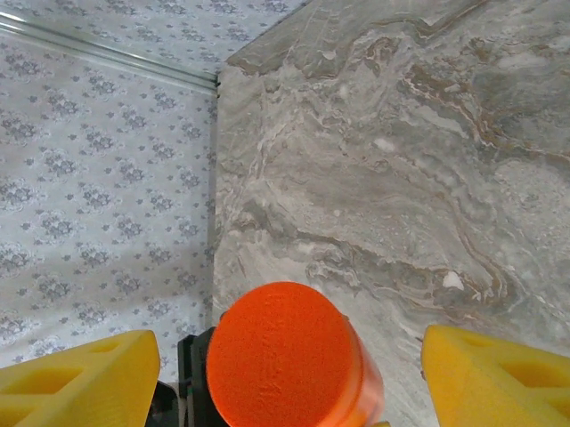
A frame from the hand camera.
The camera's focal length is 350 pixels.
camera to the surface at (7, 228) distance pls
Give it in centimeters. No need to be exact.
Its depth is about 60 cm.
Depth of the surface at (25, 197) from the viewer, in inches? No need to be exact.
It's 24 in away.
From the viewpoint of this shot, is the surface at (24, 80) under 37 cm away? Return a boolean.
False
